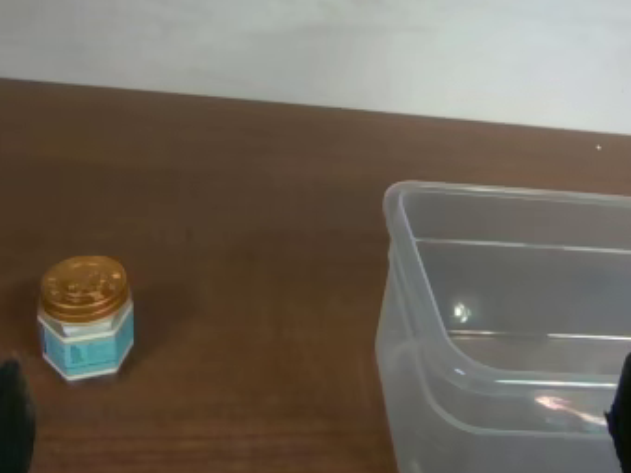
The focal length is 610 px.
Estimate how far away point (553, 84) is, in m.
0.654
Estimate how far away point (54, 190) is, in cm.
43.7
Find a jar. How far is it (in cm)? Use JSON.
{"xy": [86, 303], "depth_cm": 27.6}
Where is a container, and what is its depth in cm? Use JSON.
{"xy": [546, 282], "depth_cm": 35.0}
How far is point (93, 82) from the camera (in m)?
0.603
